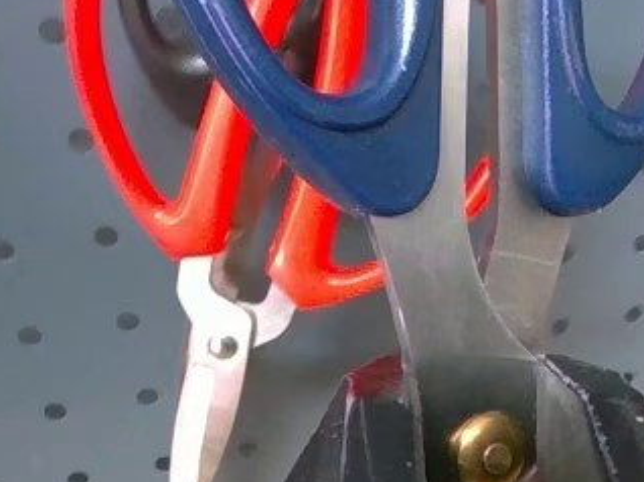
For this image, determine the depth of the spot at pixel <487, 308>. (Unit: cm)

Maybe 9.5 centimeters.

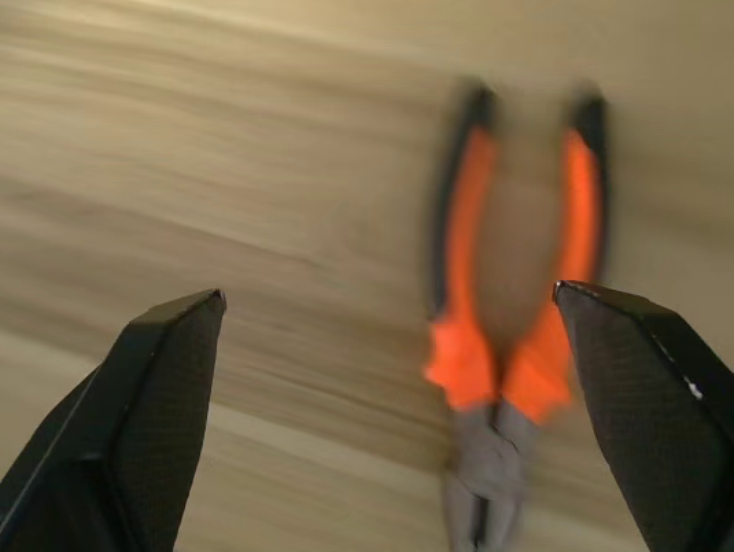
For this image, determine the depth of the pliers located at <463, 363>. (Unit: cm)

Maybe 17.3 centimeters.

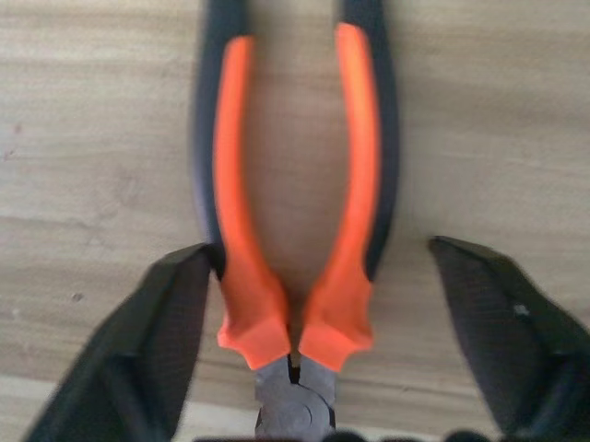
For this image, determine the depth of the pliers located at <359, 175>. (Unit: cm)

Maybe 9.0 centimeters.

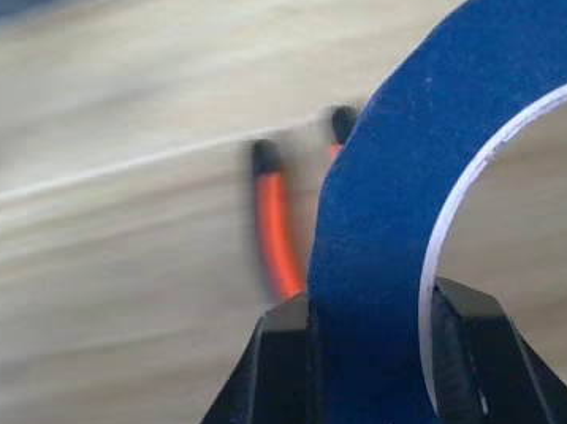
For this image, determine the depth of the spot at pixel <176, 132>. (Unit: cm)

Maybe 29.1 centimeters.

